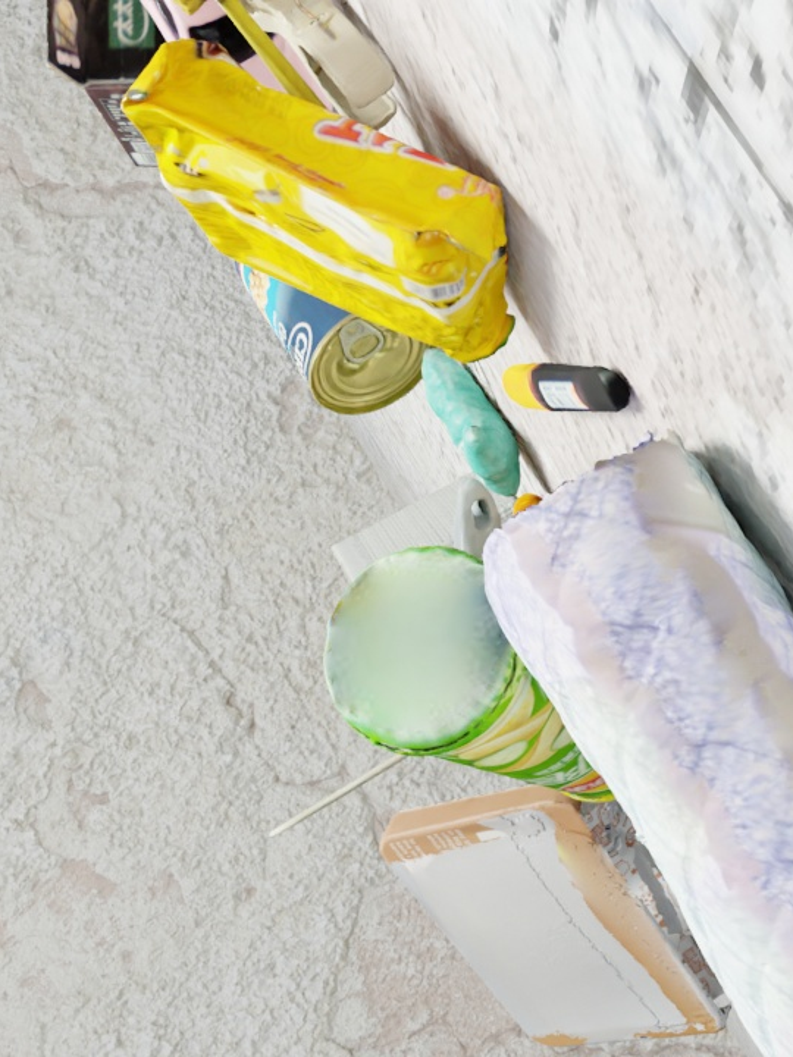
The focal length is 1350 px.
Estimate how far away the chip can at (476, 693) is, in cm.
53.6
